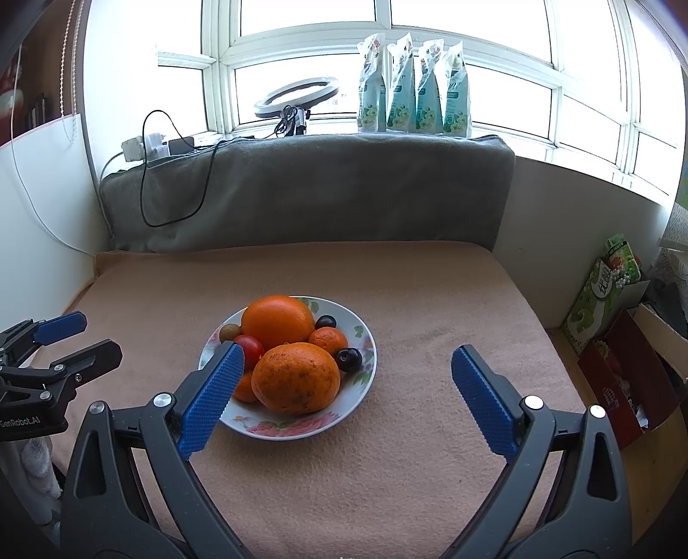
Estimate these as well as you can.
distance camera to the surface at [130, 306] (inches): 13.6
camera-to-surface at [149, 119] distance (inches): 14.1
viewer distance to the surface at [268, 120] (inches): 40.0
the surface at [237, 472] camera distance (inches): 6.5
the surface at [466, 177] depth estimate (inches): 14.6
